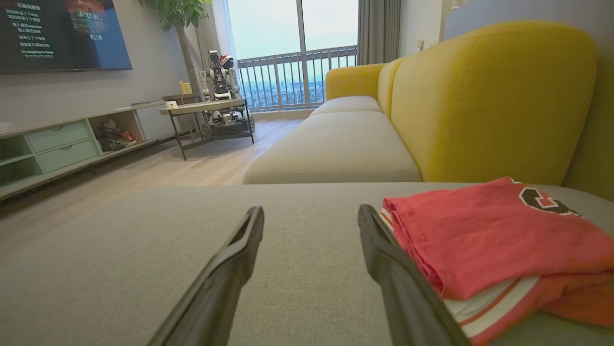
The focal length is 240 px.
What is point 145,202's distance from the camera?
0.523 metres

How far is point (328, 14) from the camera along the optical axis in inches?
133.90

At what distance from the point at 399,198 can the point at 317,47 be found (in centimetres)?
399.8

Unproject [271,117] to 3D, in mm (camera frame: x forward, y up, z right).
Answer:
(4016, 1274, -616)

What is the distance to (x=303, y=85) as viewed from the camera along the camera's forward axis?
12.796 ft

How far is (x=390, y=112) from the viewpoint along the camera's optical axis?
1.592m

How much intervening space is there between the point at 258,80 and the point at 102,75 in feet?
7.397

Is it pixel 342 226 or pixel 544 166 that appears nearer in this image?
pixel 342 226

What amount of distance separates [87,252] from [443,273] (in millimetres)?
496

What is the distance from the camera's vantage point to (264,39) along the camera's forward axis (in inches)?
147.07

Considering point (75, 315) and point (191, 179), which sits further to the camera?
point (191, 179)

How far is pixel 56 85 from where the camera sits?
188.8cm

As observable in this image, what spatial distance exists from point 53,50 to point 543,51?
3.036m

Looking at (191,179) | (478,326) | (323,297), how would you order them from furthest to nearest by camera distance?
(191,179) → (323,297) → (478,326)

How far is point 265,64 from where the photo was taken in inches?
152.86

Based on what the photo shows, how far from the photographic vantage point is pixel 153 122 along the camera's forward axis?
247.7 cm

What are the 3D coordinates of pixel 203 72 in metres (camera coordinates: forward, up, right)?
(2.812, 1.430, -1.252)

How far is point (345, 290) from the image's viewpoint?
0.251 meters

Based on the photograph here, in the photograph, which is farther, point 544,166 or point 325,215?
point 544,166

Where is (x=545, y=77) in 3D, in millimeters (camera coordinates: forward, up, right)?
(462, 236, 489)

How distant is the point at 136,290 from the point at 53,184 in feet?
8.456

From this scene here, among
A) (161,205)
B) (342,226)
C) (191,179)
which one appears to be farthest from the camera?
(191,179)

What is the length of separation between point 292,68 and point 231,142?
191.9 centimetres
